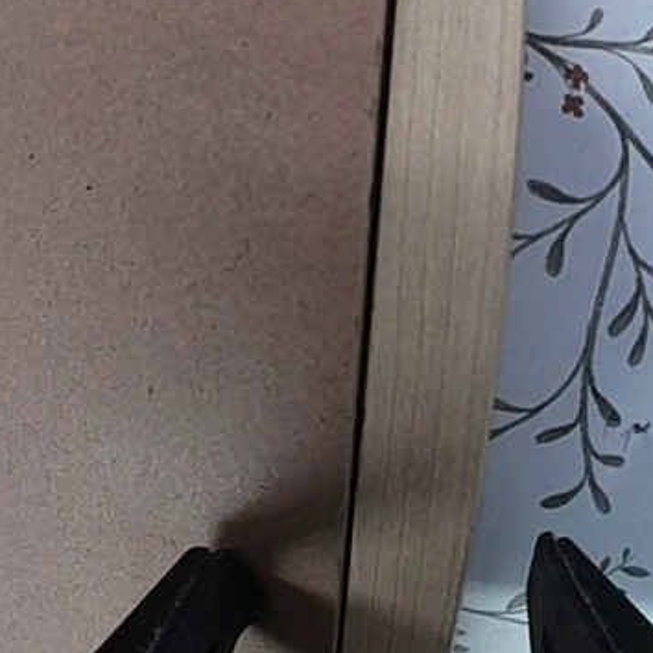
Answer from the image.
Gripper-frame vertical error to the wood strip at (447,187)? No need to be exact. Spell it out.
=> six centimetres up
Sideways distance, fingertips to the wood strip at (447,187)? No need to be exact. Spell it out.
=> one centimetre to the right
